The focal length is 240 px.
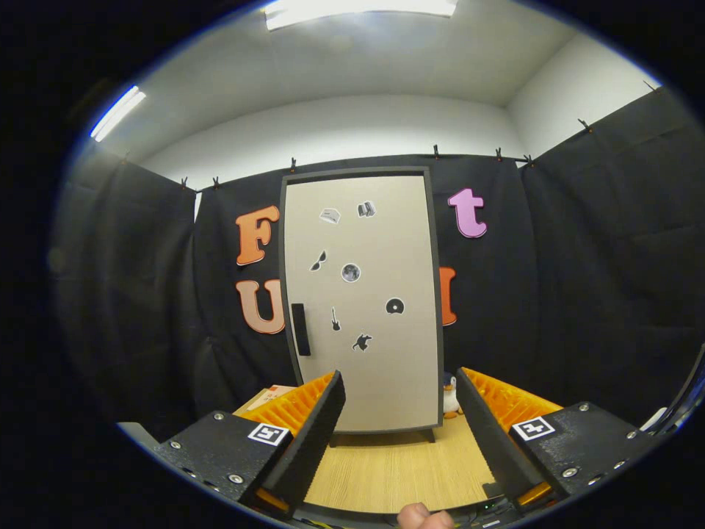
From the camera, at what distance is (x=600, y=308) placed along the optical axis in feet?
1.748

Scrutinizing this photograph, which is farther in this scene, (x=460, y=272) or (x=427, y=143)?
(x=427, y=143)

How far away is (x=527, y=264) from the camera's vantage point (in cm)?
94.0

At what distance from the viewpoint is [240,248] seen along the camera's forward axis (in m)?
1.172

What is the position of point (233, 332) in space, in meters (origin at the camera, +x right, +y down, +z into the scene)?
(-0.643, 0.393, 1.119)

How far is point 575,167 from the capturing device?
60.9 cm

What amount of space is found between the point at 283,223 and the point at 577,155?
1184mm

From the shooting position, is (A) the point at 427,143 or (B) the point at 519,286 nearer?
(B) the point at 519,286

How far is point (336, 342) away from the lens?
0.533 metres

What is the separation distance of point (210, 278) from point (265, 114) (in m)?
1.381

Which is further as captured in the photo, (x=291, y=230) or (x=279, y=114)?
(x=279, y=114)

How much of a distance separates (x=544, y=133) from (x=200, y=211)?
2.201 metres

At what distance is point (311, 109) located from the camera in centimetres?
137.6

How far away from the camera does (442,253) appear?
3.334 ft

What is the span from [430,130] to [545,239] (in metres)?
1.064

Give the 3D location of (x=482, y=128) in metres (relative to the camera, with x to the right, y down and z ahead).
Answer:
(0.863, -1.155, 1.278)

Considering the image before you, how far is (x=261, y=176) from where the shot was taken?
1.244 meters

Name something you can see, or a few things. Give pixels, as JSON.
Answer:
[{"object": "wooden bench", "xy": [396, 470]}]
